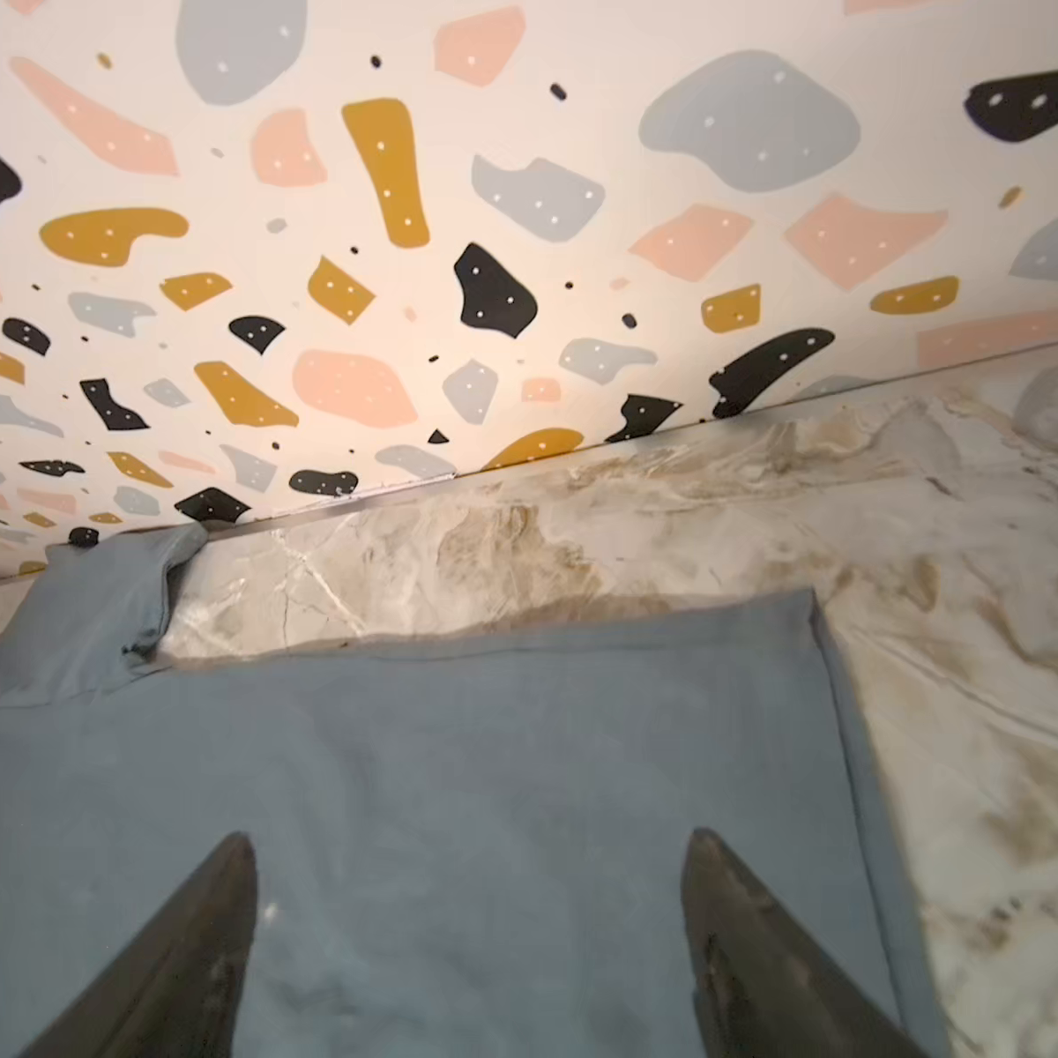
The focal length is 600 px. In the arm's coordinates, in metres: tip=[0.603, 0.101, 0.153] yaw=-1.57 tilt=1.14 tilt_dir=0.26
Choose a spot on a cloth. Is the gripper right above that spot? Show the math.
Cloth: pixel (467, 795)
Spot straight below the gripper: (659, 909)
Offset right in the picture ≈ -0.068 m
Offset up in the picture ≈ 0.039 m
Picture right, in the arm's axes = (cos(yaw), sin(yaw)) = (cos(-1.57), sin(-1.57)) = (0.001, -1.000)
Picture up, in the arm's axes = (-sin(yaw), cos(yaw)) = (1.000, 0.001)
Move = offset right × picture right + offset up × picture up = -0.068 × (0.001, -1.000) + 0.039 × (1.000, 0.001) = (0.039, 0.068) m
Goal = tip + move = (0.603, 0.101) + (0.039, 0.068) = (0.642, 0.169) m
Distance to move = √(0.039² + 0.068²) = 0.078 m
Lined up (within 0.02 m)? 0.078 ≥ 0.02, so no
